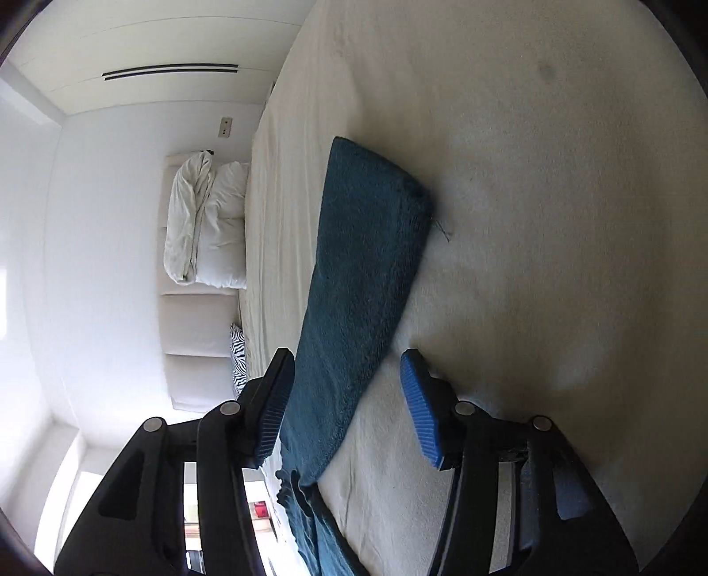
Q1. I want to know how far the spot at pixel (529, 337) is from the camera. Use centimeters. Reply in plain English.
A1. Measured from the camera, the spot at pixel (529, 337) is 8.2 cm away.

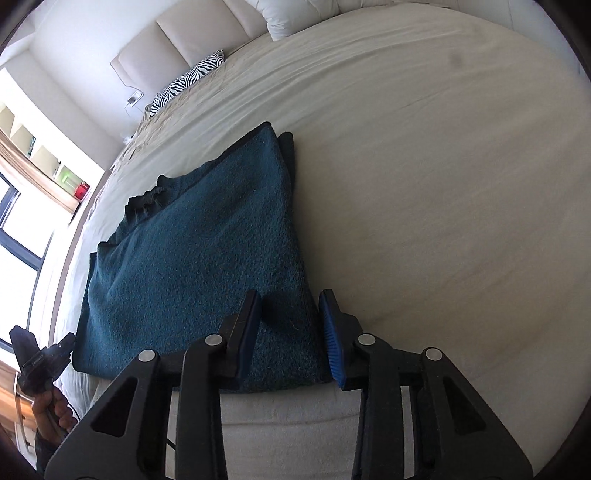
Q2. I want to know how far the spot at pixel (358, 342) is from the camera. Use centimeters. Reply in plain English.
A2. Measured from the camera, the spot at pixel (358, 342) is 7.8 cm away.

